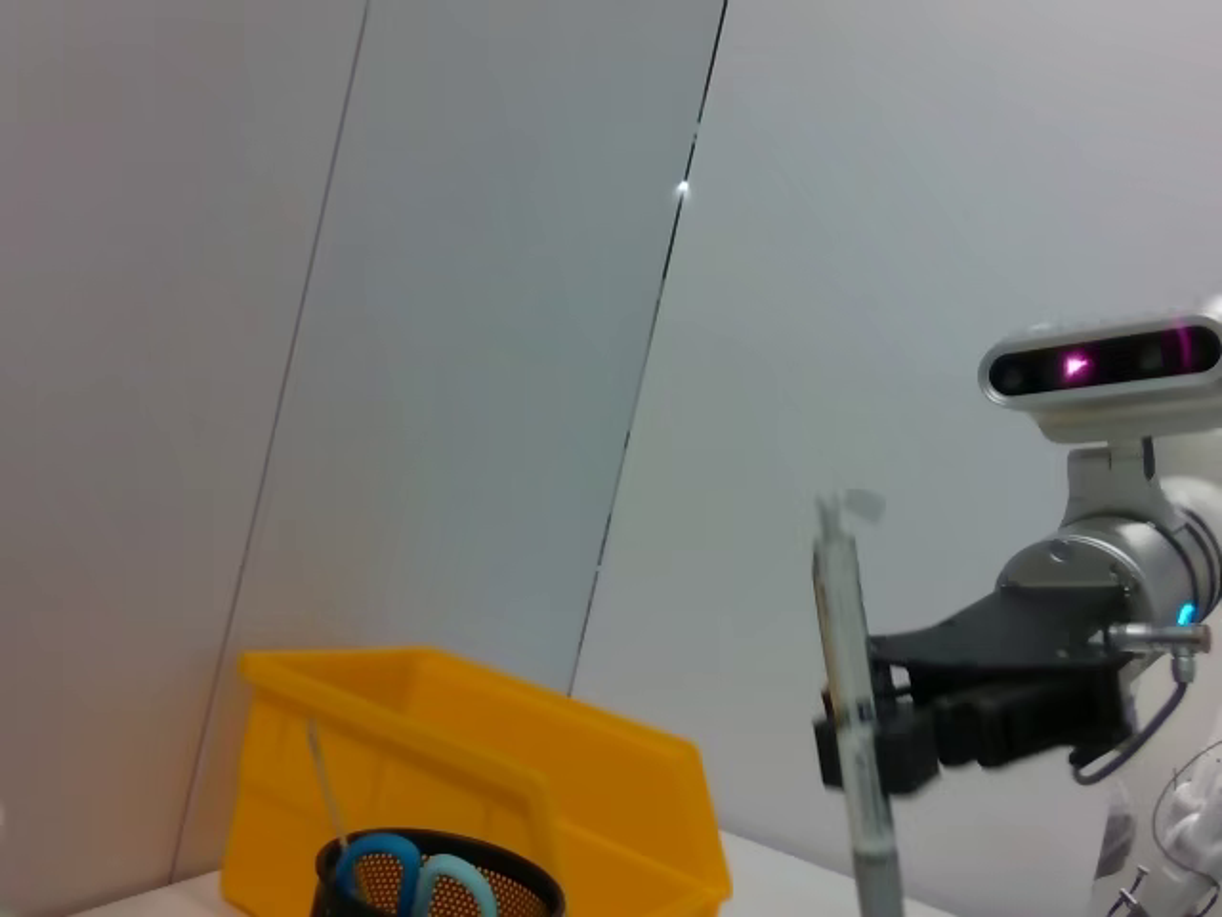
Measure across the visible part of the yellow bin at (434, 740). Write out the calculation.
Actual size ~ 22.6 cm
Opposite edges: (239, 782), (705, 782)
Size in pixels = 705 - 239 = 466 px
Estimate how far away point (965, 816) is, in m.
0.84
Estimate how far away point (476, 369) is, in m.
0.74
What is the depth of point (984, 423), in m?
0.85
